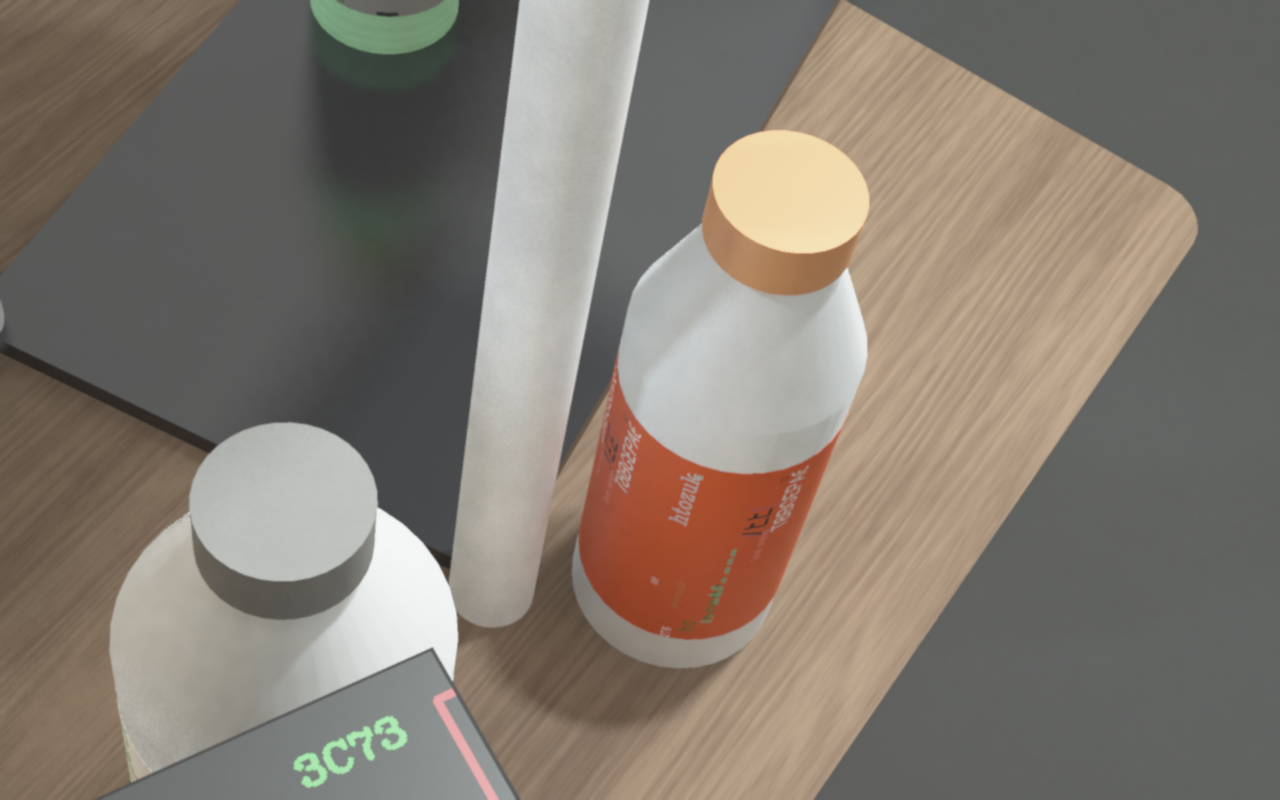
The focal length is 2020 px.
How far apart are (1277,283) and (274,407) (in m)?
0.290

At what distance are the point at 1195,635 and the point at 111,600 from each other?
0.269 meters

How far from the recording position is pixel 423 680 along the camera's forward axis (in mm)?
267

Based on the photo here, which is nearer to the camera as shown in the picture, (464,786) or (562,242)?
(464,786)

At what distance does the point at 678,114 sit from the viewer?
582 millimetres

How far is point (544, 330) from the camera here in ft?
1.274

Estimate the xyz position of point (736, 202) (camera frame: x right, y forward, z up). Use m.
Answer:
(0.018, 0.377, 0.037)

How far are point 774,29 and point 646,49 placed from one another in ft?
0.135

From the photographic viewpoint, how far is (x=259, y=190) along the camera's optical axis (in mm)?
545

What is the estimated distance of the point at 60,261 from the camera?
523 millimetres

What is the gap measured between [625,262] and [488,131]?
0.058 metres

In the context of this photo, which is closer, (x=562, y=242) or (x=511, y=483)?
(x=562, y=242)

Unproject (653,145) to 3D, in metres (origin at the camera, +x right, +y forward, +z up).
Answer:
(0.004, 0.574, 0.072)

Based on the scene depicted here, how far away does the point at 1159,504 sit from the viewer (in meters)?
0.536

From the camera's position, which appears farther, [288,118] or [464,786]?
[288,118]

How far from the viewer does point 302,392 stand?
1.676 feet

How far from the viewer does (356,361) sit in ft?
1.701
